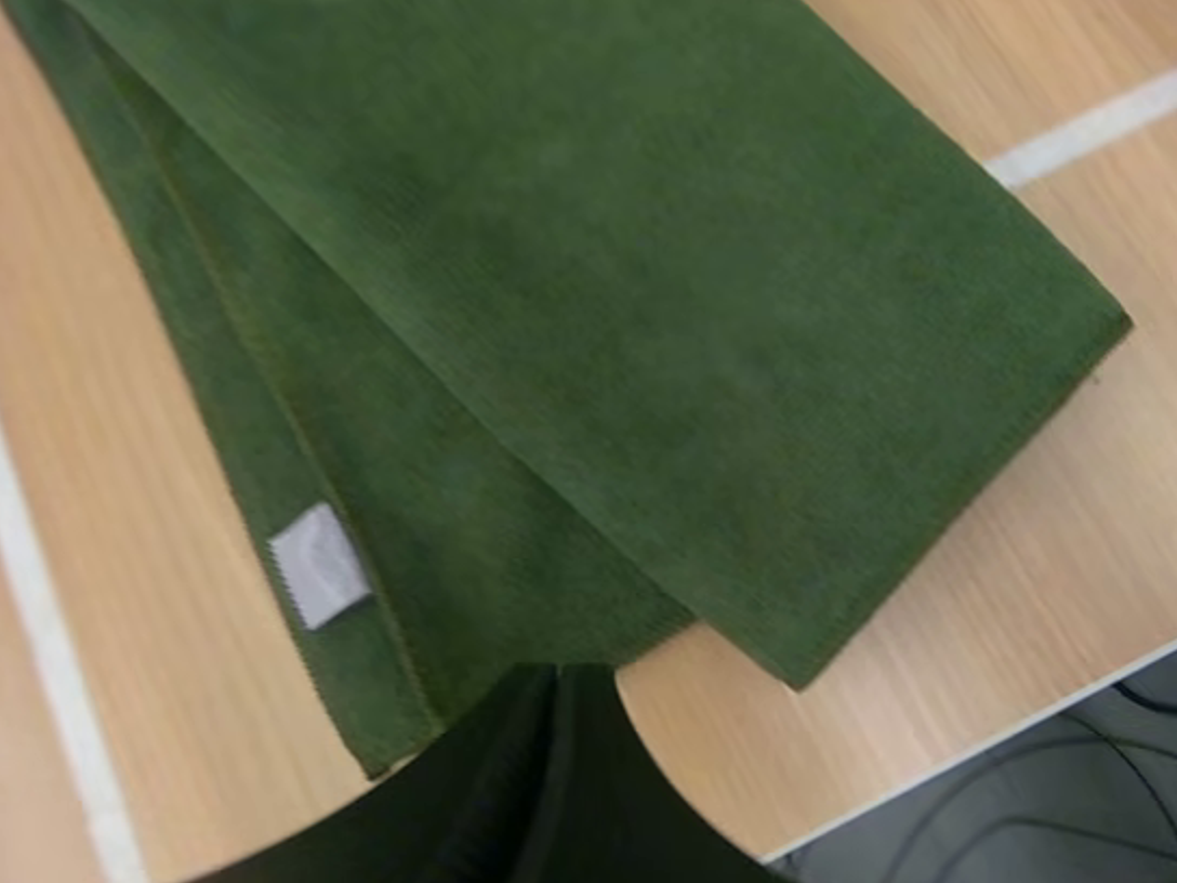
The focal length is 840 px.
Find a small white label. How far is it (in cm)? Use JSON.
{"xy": [316, 559], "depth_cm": 25.4}
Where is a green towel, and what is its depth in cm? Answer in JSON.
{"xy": [580, 278], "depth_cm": 23.7}
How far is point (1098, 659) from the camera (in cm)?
23.4
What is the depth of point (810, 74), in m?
0.244
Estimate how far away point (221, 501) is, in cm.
28.1
